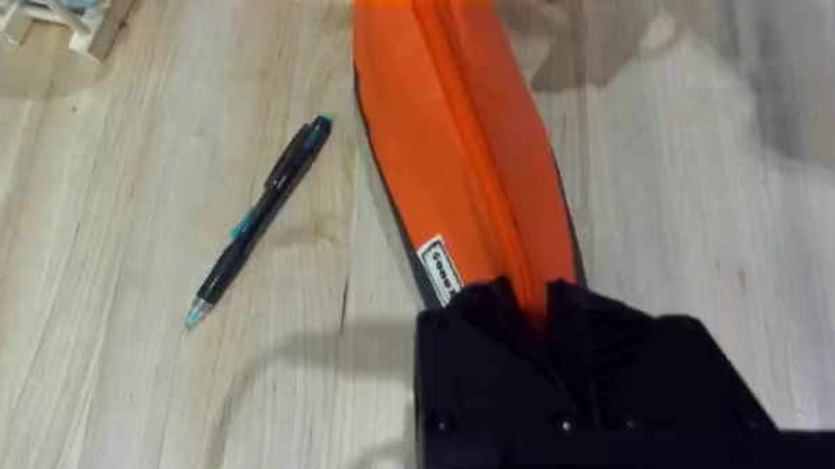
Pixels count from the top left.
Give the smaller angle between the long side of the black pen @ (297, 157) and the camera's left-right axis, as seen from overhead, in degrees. 60
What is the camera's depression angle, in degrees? 72
